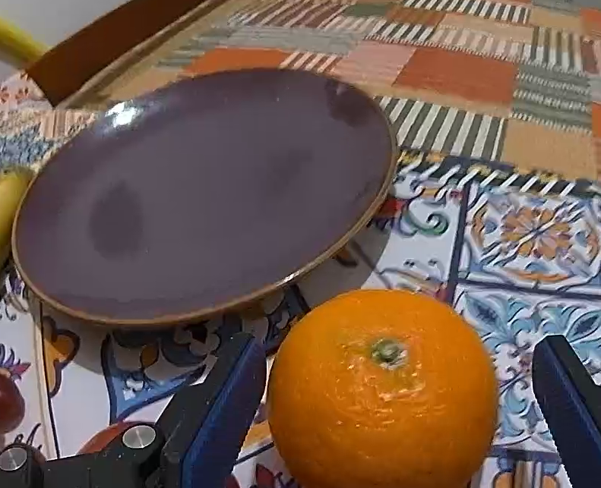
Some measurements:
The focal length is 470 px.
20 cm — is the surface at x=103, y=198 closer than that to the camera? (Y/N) N
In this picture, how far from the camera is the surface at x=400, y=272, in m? The camera is 0.19 m from the surface at x=400, y=272.
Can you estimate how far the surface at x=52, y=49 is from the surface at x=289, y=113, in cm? About 73 cm.
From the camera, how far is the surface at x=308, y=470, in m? Around 0.10 m.
